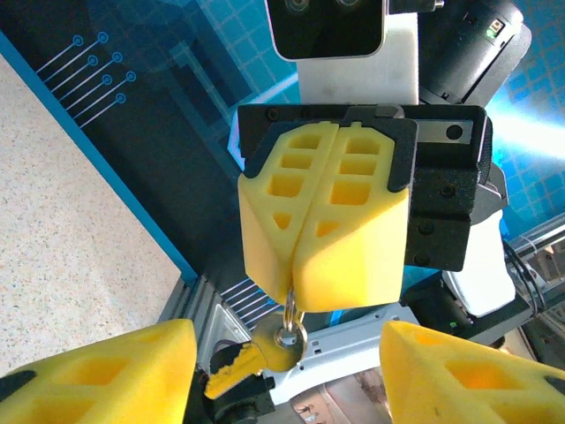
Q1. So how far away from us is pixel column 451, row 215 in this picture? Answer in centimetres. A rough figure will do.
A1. 14 centimetres

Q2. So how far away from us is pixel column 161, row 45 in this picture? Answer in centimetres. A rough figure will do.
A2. 58 centimetres

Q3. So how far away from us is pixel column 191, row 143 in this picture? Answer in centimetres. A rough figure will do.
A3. 64 centimetres

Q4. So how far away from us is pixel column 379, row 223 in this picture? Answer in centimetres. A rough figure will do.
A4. 9 centimetres

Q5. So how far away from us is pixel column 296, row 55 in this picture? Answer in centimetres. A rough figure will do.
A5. 14 centimetres

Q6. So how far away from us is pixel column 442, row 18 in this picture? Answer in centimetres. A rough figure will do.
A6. 18 centimetres

